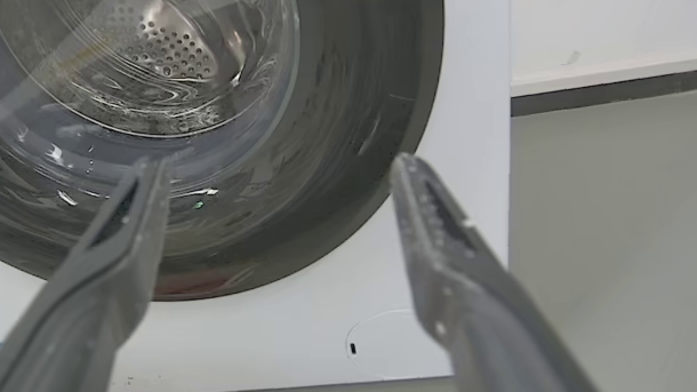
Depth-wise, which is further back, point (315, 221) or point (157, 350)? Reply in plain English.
In terms of distance to the camera, between point (315, 221) and point (157, 350) the larger belongs to point (157, 350).
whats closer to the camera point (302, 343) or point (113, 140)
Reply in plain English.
Out of point (302, 343) and point (113, 140), closest to the camera is point (113, 140).
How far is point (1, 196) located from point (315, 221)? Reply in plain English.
The segment joining point (1, 196) and point (315, 221) has a length of 28.5 cm.
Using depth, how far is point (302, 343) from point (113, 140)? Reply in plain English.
Going straight from point (302, 343) to point (113, 140) covers 29.5 cm.
